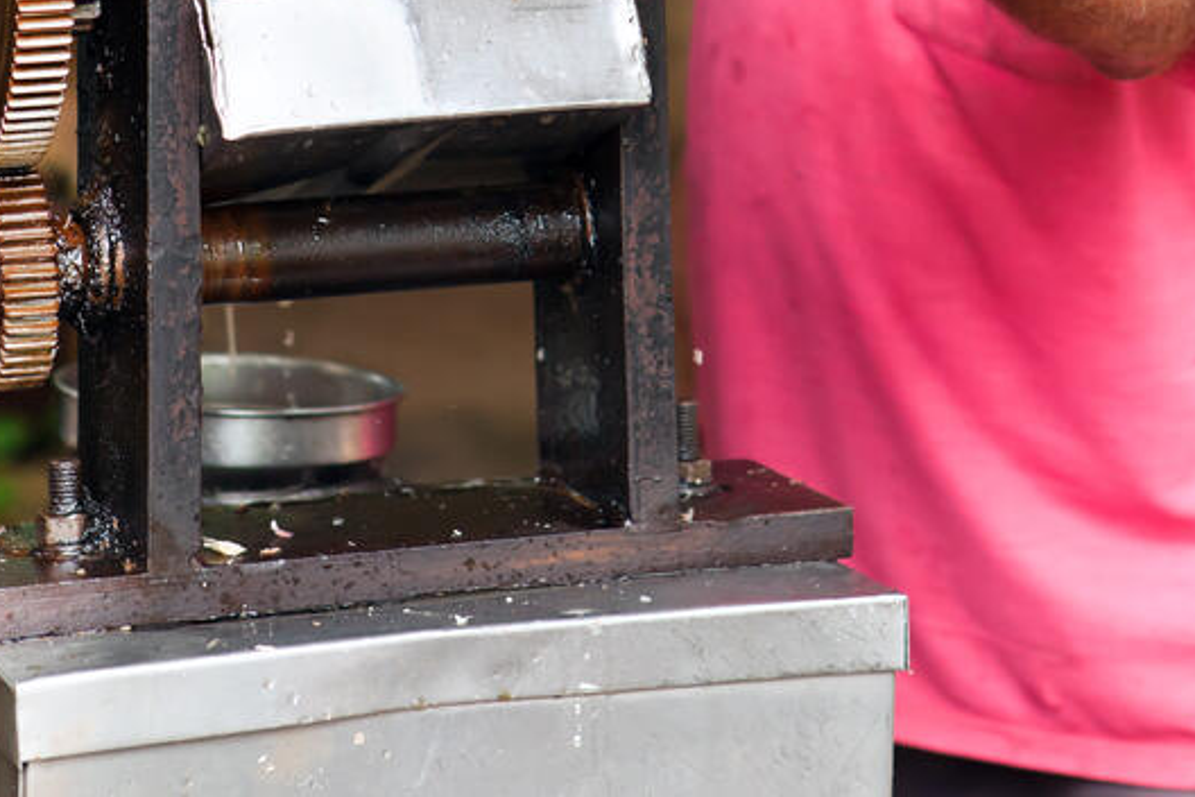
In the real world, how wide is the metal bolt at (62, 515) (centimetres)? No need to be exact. ~2cm.
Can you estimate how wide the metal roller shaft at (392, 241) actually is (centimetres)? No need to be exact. ~3cm.
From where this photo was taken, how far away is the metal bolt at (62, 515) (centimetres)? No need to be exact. ~119cm.
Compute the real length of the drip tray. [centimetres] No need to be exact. ~14cm.
